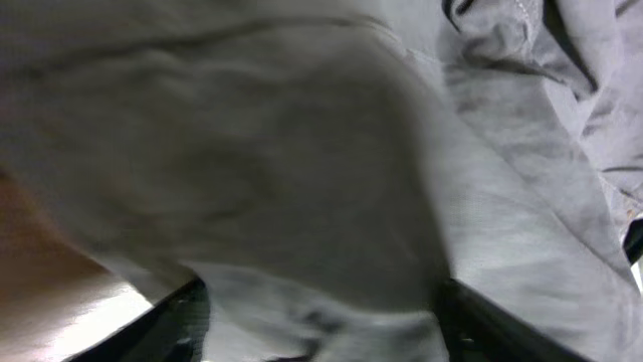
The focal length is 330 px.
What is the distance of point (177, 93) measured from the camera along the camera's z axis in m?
0.092

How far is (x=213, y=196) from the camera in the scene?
3.81 inches

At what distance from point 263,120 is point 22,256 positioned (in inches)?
2.89

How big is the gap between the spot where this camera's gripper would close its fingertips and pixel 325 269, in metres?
0.011

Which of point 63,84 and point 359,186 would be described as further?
point 359,186

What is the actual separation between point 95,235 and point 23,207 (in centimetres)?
1.7

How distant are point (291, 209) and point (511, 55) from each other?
126 mm

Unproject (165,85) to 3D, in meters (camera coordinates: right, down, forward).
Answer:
(-0.045, -0.027, 0.091)

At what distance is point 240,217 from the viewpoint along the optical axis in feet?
0.325

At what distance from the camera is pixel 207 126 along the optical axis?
3.73 inches

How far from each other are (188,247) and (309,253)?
0.037m

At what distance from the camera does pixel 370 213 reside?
0.109 m

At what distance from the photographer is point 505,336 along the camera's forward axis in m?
0.062

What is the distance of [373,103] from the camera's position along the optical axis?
0.358 ft

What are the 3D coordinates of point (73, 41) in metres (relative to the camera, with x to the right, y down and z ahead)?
(-0.062, -0.035, 0.080)

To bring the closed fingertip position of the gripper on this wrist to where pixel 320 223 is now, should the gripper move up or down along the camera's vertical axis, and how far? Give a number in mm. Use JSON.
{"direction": "up", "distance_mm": 20}

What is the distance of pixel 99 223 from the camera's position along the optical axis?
90mm

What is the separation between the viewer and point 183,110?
0.093 metres

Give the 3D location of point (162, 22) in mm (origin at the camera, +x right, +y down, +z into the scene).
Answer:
(-45, -44, 89)

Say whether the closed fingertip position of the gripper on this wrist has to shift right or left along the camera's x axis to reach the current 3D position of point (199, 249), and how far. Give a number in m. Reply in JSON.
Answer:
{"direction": "left", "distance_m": 0.037}

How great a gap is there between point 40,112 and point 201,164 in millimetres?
40

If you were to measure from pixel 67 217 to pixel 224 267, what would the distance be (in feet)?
0.144

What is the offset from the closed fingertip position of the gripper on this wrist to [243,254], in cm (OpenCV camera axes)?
(-2.4, -1.1, 0.5)

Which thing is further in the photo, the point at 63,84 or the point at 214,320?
the point at 214,320
